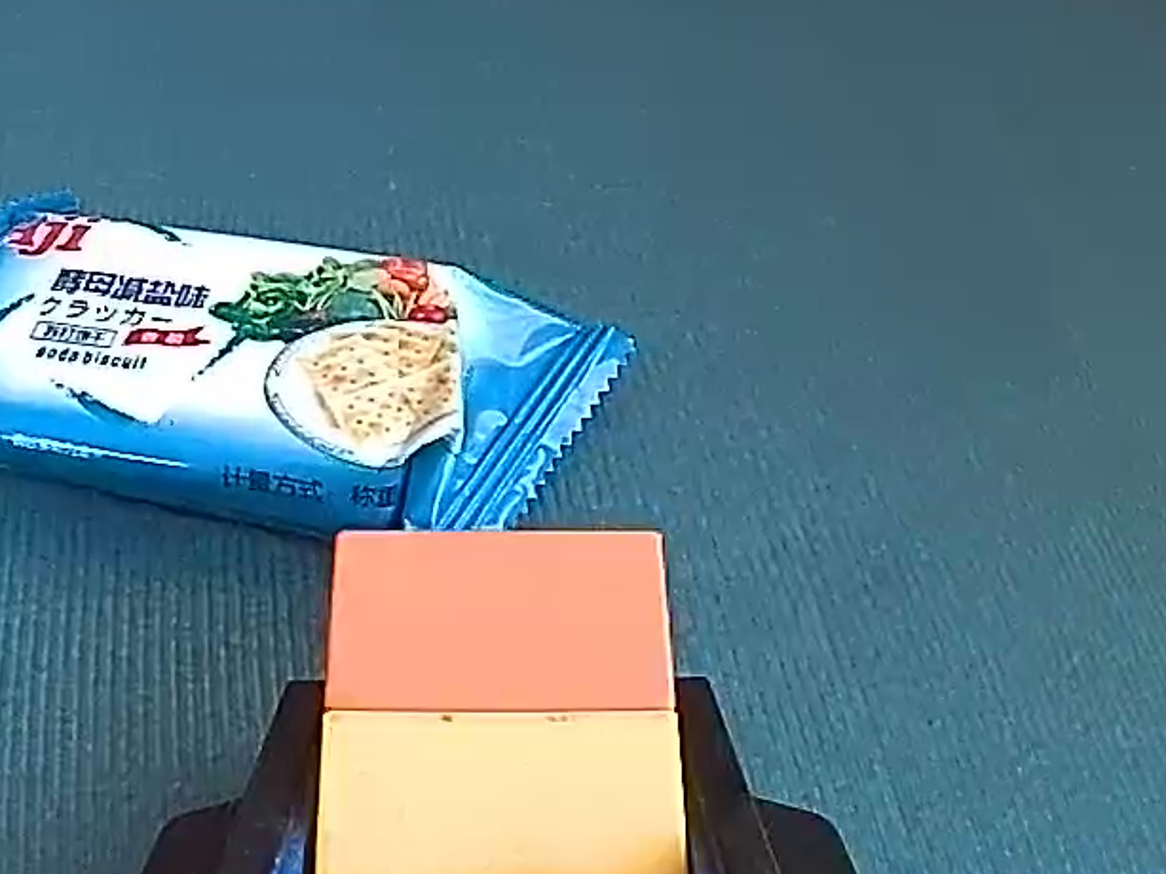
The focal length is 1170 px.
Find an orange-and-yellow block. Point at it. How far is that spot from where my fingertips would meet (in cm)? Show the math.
Where the fingertips would meet: at (507, 713), depth ≈ 13.1 cm
Orange-and-yellow block: at (504, 827), depth ≈ 9.4 cm
Forward = object depth - fingertip depth = 9.4 - 13.1 = -3.7 cm
Right of the fingertips ≈ 0.0 cm
Down from the fingertips ≈ 0.1 cm
Straight-line distance = √(forward² + right² + down²) = √((-3.7)² + 0.0² + 0.1²) = 3.7 cm
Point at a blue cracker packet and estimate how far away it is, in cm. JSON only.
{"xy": [263, 380], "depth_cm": 15.8}
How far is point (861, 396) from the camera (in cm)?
20.0
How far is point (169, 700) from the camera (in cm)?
14.7
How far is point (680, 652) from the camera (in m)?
0.16
